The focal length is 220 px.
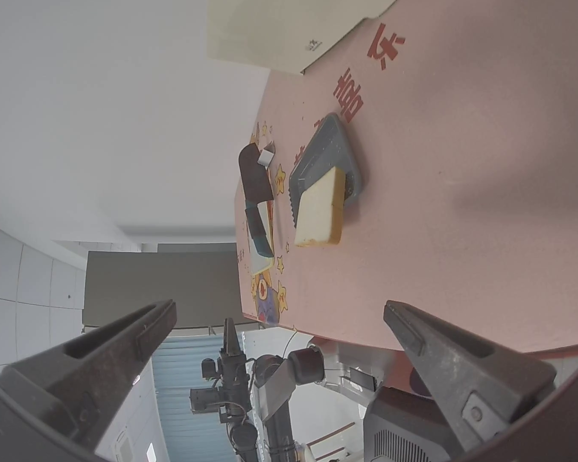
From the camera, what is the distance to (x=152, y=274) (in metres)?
1.212

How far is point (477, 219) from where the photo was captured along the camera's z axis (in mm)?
108

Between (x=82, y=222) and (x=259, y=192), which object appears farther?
(x=82, y=222)

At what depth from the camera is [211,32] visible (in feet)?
0.611

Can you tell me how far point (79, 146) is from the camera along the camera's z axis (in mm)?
572

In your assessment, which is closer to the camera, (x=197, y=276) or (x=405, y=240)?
(x=405, y=240)

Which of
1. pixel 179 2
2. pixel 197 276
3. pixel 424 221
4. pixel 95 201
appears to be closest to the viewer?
pixel 424 221

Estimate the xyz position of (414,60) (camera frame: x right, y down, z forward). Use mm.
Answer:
(100, -128, 126)

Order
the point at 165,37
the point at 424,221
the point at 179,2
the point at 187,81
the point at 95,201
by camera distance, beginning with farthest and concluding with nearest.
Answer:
the point at 95,201 > the point at 187,81 > the point at 165,37 > the point at 179,2 > the point at 424,221

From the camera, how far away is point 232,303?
1325mm

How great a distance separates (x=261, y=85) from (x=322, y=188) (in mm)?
463

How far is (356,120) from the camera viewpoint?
206mm

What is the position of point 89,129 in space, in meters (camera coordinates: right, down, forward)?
(-0.666, -0.312, 0.520)

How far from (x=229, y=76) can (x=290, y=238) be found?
443 millimetres

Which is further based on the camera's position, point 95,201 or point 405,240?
point 95,201

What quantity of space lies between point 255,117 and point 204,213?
799mm

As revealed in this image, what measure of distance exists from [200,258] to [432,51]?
1446mm

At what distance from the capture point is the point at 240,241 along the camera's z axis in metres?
0.974

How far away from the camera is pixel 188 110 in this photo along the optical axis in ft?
1.842

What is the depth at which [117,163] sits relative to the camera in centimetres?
71.3

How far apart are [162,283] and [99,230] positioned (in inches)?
26.77

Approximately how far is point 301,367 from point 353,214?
401mm

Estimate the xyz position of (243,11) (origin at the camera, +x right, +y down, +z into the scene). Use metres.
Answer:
(-0.045, -0.216, 0.151)
